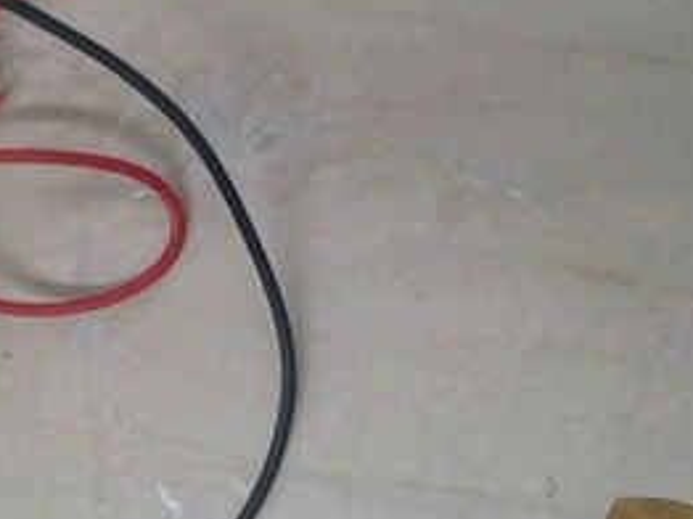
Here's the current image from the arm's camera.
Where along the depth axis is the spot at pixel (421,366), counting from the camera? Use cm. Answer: 22.1
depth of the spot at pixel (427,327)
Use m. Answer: 0.221
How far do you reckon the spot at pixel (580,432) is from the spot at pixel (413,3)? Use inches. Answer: 3.7
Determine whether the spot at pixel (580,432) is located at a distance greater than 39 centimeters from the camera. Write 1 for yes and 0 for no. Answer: 0
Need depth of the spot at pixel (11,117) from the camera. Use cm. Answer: 24.7
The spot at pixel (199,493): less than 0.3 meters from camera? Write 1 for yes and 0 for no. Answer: 1
